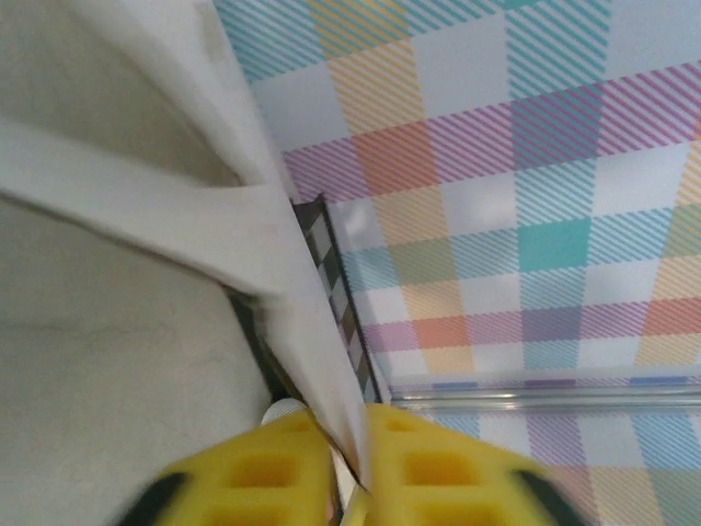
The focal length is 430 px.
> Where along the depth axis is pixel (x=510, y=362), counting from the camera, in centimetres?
78.0 cm.
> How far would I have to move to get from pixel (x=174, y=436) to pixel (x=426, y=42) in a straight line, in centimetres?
40.4 cm.
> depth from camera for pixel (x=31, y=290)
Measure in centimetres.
20.6 cm.
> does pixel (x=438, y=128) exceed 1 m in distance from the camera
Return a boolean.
False
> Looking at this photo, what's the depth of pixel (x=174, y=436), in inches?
11.2 in.
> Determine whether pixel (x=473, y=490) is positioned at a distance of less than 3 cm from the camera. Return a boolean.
False
